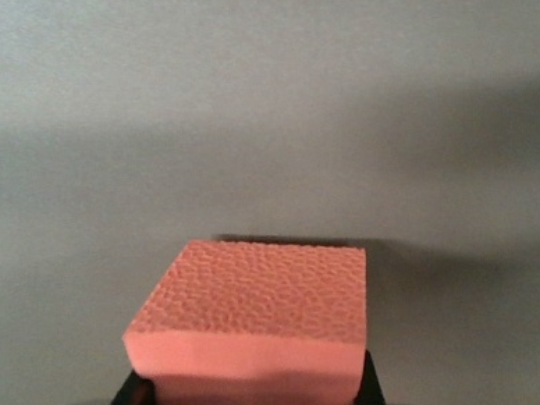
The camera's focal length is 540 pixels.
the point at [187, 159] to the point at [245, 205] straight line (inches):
1.0
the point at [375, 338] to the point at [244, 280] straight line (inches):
2.8
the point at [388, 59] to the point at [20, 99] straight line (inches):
4.9
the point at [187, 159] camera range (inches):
7.4
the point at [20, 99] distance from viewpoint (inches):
7.3
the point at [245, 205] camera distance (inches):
7.5
